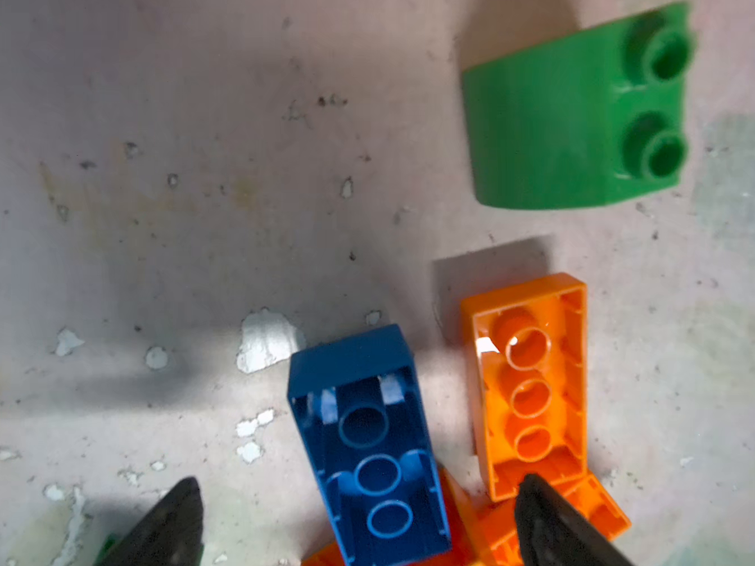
In a 1x2 grid whose cells are indexed by decreasing x, which cell contains the green lego at (575, 105), column 0 or column 1?
Answer:
column 0
Sweeping your gaze down the frame from its upper edge, which would you notice first, the orange brick at (526, 381) or the green lego at (575, 105)?
Answer:
the green lego
If the items were listed from top to bottom as they appear in the image, would the green lego at (575, 105) come before the orange brick at (526, 381)?
Answer:
yes
Suppose the orange brick at (526, 381) and the green lego at (575, 105) traded spots. Would the orange brick at (526, 381) then be nearer the camera than the green lego at (575, 105)?
Answer:
yes
In the picture, is moving to the orange brick at (526, 381) from the centre a move away from or towards the right edge?
Answer:
towards
Moving the blue brick at (354, 389) only sideways to close the gap with the green lego at (575, 105), does it go left or right?
Answer:
right
